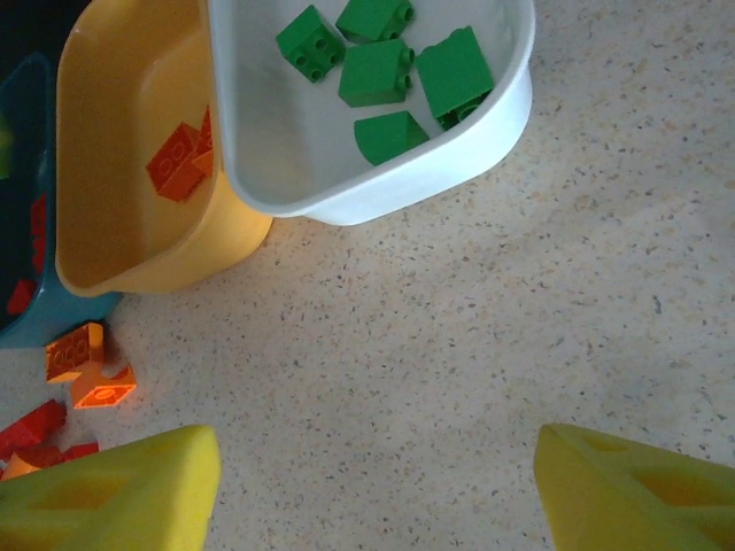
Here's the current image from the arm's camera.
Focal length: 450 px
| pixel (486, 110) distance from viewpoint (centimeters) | 17.0 |
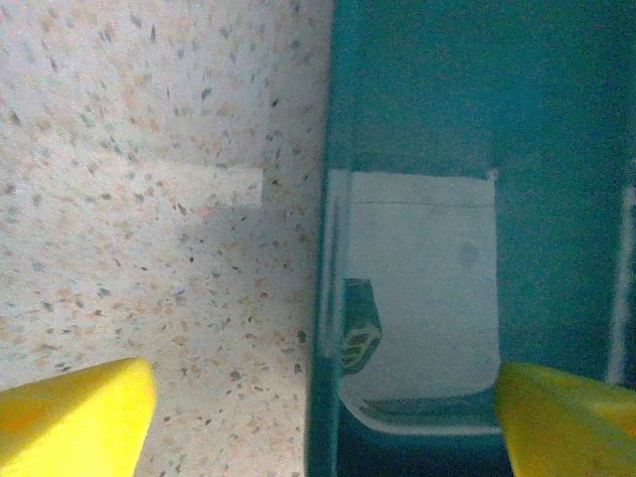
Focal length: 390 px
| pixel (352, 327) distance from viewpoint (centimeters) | 14.3 |
